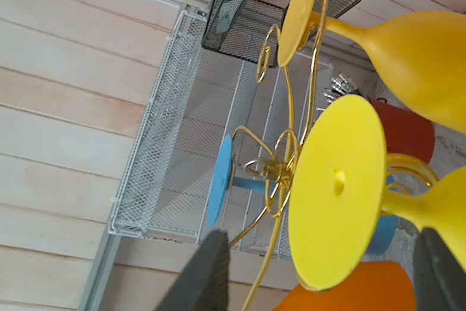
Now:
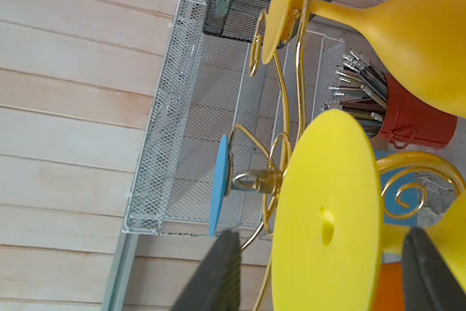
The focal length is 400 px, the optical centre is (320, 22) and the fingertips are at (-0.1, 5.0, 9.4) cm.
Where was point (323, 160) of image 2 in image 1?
[339, 133]
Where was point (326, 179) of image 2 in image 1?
[340, 149]
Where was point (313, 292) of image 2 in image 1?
[328, 229]
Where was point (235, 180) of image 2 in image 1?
[243, 169]
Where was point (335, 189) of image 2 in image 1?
[348, 156]
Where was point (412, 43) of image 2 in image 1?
[404, 58]
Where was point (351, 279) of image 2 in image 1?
[357, 219]
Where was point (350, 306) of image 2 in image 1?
[354, 236]
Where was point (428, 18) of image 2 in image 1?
[419, 38]
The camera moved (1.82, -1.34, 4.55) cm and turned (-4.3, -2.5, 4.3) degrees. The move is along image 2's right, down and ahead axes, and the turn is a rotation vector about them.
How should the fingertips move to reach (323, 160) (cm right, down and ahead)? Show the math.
Same point in image 1: (339, 133)
Lens distortion: small
Corrected for the turn = (339, 133) rotated by (4.3, 2.5, -4.3) degrees = (363, 99)
Disparity in y = 99 - 160 = -61 px
Pixels from centre = 99 - 22 = 77 px
Depth = (focal length * move down - pixels from centre * move ahead) / disparity = (400 * (-1.34) - 77 * 4.55) / (-61) = (-536 - 350.35) / (-61) = -886.35 / (-61) = 14.5 cm
Right of the camera ~ 0.1 cm
Down from the camera ~ 4.7 cm
From the fingertips = (right, down, depth) - fingertips = (0.1, 4.7, 14.5) - (-0.1, 5.0, 9.4) = (0.2, -0.3, 5.1) cm
Is that point where the fingertips would close? no
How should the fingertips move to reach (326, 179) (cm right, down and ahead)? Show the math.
Same point in image 1: (340, 149)
Lens distortion: small
Corrected for the turn = (340, 149) rotated by (4.3, 2.5, -4.3) degrees = (365, 115)
Disparity in y = 115 - 179 = -64 px
Pixels from centre = 115 - 22 = 93 px
Depth = (focal length * move down - pixels from centre * move ahead) / disparity = (400 * (-1.34) - 93 * 4.55) / (-64) = (-536 - 423.15) / (-64) = -959.15 / (-64) = 15.0 cm
Right of the camera ~ 0.2 cm
Down from the camera ~ 5.5 cm
From the fingertips = (right, down, depth) - fingertips = (0.2, 5.5, 15.0) - (-0.1, 5.0, 9.4) = (0.3, 0.5, 5.6) cm
Is that point where the fingertips would close? no
